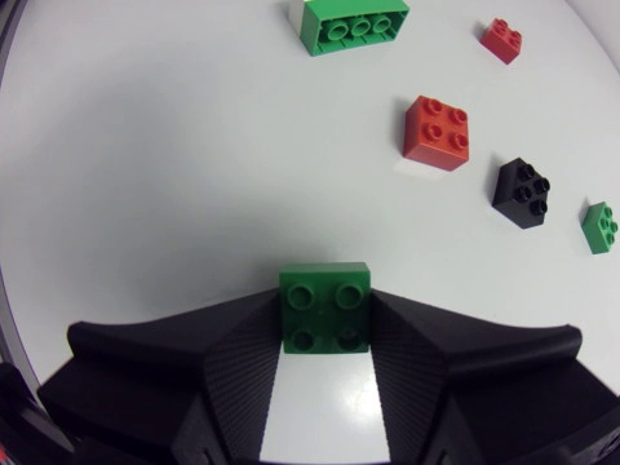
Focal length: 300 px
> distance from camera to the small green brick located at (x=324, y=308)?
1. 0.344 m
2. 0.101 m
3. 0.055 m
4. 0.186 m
2. 0.101 m
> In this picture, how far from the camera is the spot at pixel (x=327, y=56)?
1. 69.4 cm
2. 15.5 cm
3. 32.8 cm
2. 15.5 cm
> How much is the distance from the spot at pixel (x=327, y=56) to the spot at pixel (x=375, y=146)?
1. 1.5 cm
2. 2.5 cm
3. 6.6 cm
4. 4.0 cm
3. 6.6 cm
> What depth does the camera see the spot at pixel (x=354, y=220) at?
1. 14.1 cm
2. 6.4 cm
1. 14.1 cm
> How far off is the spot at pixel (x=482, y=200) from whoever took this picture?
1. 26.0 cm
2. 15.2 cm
2. 15.2 cm
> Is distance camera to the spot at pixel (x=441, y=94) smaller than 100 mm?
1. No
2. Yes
1. No
